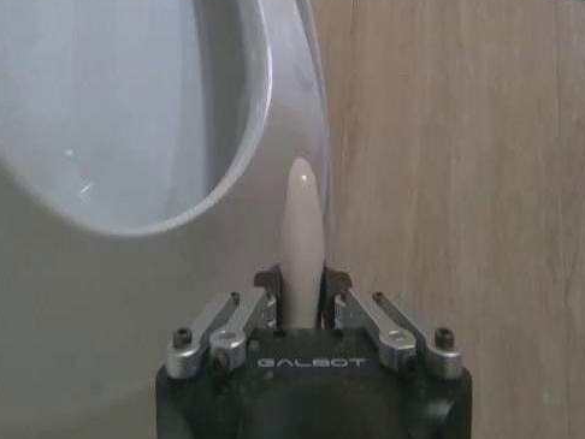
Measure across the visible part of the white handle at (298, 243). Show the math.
Physical size ≈ 2.0 cm
Opposite edges: (282, 243), (324, 243)
Apparent size = 324 - 282 = 42 px
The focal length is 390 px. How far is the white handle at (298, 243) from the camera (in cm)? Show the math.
Depth = focal length * physical size / apparent size = 390 * 2.0 / 42 = 18.6 cm
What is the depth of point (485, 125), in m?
0.567
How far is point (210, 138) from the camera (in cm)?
31.8
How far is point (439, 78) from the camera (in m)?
0.616
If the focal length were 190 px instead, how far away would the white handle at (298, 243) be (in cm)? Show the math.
Depth = focal length * physical size / apparent size = 190 * 2.0 / 42 = 9.0 cm
